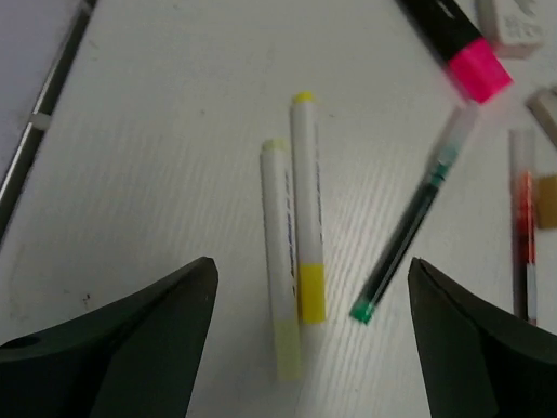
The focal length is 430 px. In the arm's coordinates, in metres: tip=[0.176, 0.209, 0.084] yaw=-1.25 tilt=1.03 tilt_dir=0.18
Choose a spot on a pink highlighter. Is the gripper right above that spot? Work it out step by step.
Pink highlighter: at (442, 26)
Spot straight below the gripper: (285, 270)
Gap right in the image ≈ 0.087 m
Gap up in the image ≈ 0.141 m
Image right, in the arm's axes = (cos(yaw), sin(yaw)) = (cos(-1.25), sin(-1.25)) = (0.315, -0.949)
Image up, in the arm's axes = (-sin(yaw), cos(yaw)) = (0.949, 0.315)
Move = gap right × image right + gap up × image up = 0.087 × (0.315, -0.949) + 0.141 × (0.949, 0.315) = (0.161, -0.038) m
New position = tip + move = (0.176, 0.209) + (0.161, -0.038) = (0.337, 0.171) m
Length of the move = √(0.161² + (-0.038)²) = 0.165 m
Lined up (within 0.02 m)? 0.165 ≥ 0.02, so no
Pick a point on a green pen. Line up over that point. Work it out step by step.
Green pen: at (410, 232)
Spot straight below the gripper: (285, 270)
Gap right in the image ≈ 0.067 m
Gap up in the image ≈ 0.022 m
Image right, in the arm's axes = (cos(yaw), sin(yaw)) = (cos(-1.25), sin(-1.25)) = (0.315, -0.949)
Image up, in the arm's axes = (-sin(yaw), cos(yaw)) = (0.949, 0.315)
Move = gap right × image right + gap up × image up = 0.067 × (0.315, -0.949) + 0.022 × (0.949, 0.315) = (0.042, -0.057) m
New position = tip + move = (0.176, 0.209) + (0.042, -0.057) = (0.218, 0.152) m
Length of the move = √(0.042² + (-0.057)²) = 0.071 m
Lined up already (within 0.02 m)? 0.071 ≥ 0.02, so no
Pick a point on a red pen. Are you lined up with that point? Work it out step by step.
Red pen: at (521, 216)
Spot straight below the gripper: (285, 270)
Gap right in the image ≈ 0.140 m
Gap up in the image ≈ 0.034 m
Image right, in the arm's axes = (cos(yaw), sin(yaw)) = (cos(-1.25), sin(-1.25)) = (0.315, -0.949)
Image up, in the arm's axes = (-sin(yaw), cos(yaw)) = (0.949, 0.315)
Move = gap right × image right + gap up × image up = 0.140 × (0.315, -0.949) + 0.034 × (0.949, 0.315) = (0.076, -0.122) m
New position = tip + move = (0.176, 0.209) + (0.076, -0.122) = (0.252, 0.087) m
Length of the move = √(0.076² + (-0.122)²) = 0.144 m
Lined up (within 0.02 m)? 0.144 ≥ 0.02, so no
